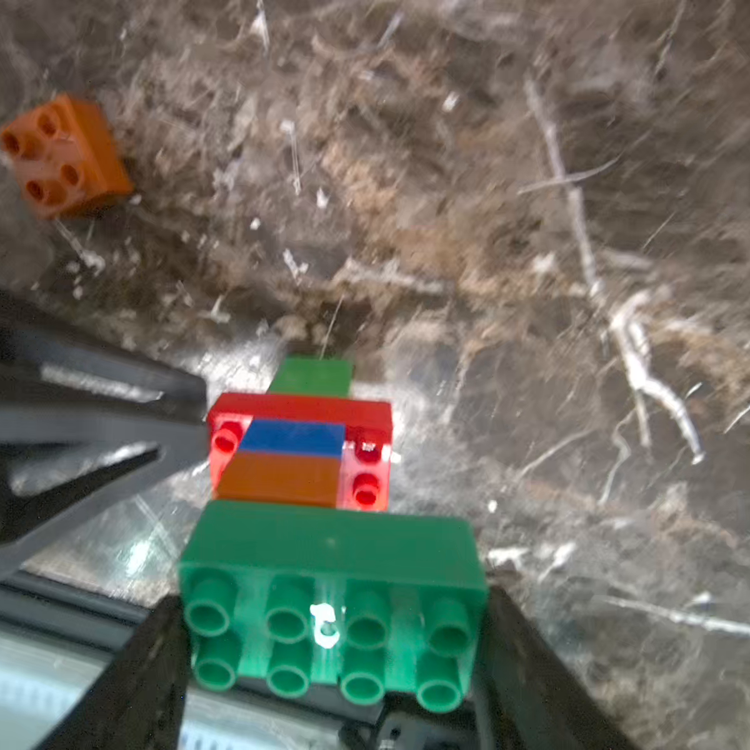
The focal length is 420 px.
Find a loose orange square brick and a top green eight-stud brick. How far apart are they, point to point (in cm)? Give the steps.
Loose orange square brick: pixel (64, 155), depth ≈ 15.5 cm
Top green eight-stud brick: pixel (330, 552), depth ≈ 9.0 cm
Gap across the image ≈ 14.9 cm
Depth gap = 15.5 - 9.0 = 6.5 cm
Total distance = √(gap across the image² + depth gap²) = √(14.9² + 6.5²) = 16.3 cm
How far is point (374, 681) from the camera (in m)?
0.09
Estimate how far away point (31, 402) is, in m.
0.11
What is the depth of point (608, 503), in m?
0.21
